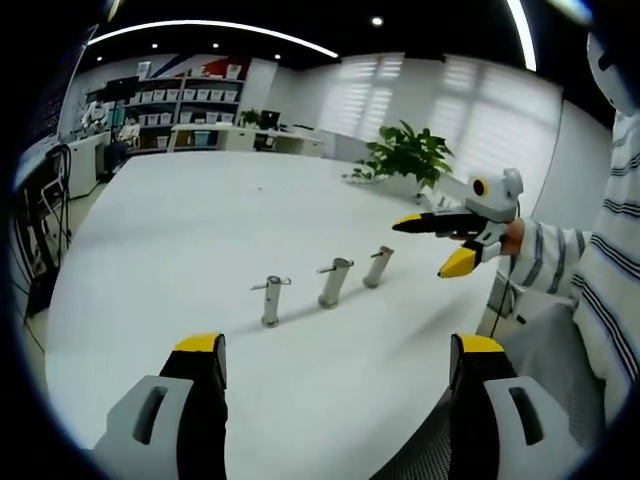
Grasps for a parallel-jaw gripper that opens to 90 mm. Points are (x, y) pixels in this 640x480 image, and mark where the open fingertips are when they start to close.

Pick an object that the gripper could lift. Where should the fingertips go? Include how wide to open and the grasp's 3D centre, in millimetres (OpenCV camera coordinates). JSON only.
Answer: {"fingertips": [[360, 265], [392, 266]], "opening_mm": 57, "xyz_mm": [62, 31, 302]}

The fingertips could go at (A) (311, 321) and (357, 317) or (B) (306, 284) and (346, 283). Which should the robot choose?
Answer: B

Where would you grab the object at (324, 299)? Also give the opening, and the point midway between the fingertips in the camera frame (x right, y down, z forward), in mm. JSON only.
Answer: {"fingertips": [[321, 276], [348, 286]], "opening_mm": 34, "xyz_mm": [1, 44, 249]}

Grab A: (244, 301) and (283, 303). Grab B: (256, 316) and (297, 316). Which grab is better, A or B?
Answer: A

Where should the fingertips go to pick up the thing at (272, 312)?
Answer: [[239, 296], [291, 310]]

